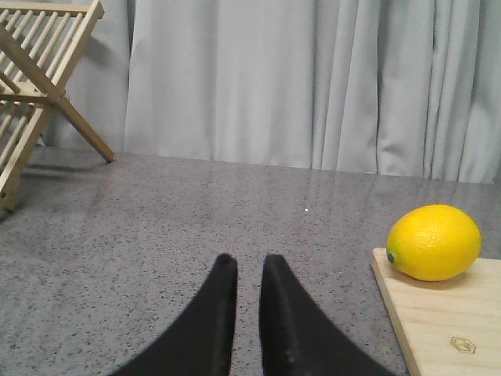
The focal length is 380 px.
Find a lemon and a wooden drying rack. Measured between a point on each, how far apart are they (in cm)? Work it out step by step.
Lemon: pixel (434, 242), depth: about 33.4 cm
Wooden drying rack: pixel (39, 87), depth: about 50.8 cm
Gap in the image plane: about 46.6 cm
Depth gap = 50.8 - 33.4 = 17.4 cm
Straight-line distance = sqrt(gap in the image plane^2 + depth gap^2) = sqrt(46.6^2 + 17.4^2) = 49.7 cm
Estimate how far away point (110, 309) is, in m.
0.327
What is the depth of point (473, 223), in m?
0.348
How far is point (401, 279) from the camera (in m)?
0.359
